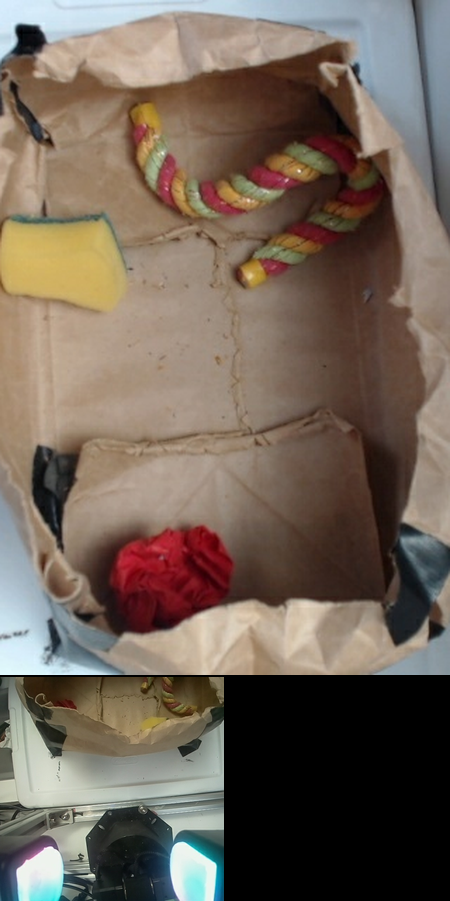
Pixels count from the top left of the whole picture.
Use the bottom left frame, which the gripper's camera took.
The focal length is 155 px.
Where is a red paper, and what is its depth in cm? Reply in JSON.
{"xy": [64, 703], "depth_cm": 27.3}
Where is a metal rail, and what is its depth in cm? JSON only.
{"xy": [93, 814], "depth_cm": 27.8}
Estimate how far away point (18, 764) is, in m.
0.283
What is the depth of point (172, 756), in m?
0.275
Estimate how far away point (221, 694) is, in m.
0.166
